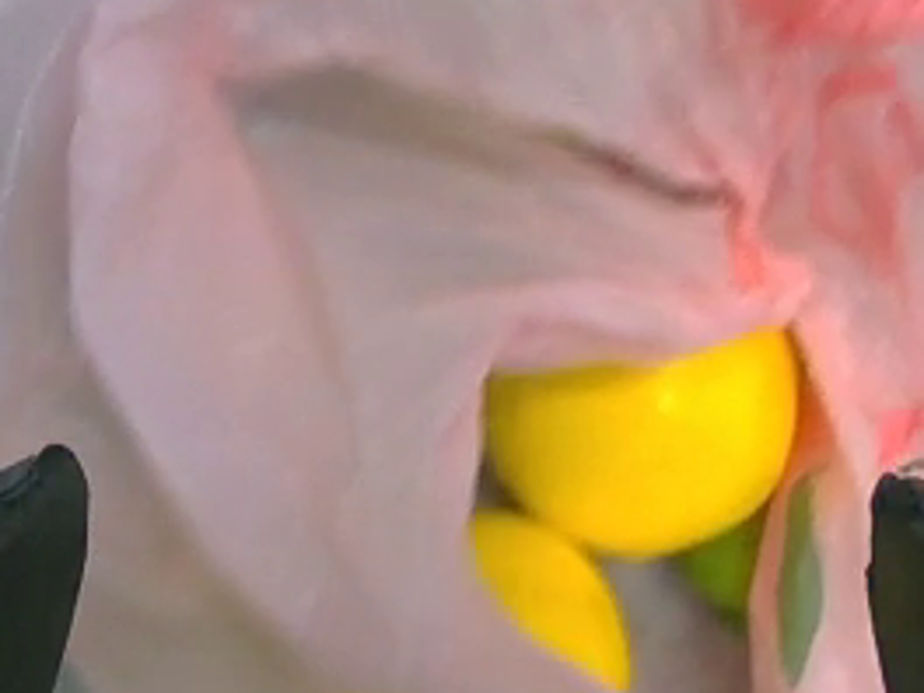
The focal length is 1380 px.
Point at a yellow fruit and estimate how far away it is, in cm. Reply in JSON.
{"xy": [645, 463], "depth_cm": 30.5}
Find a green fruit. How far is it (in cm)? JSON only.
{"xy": [722, 561], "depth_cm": 34.2}
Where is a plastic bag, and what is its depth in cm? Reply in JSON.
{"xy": [519, 12], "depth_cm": 23.3}
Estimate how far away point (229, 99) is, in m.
0.23
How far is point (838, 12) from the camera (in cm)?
22.2
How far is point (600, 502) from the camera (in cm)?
31.1
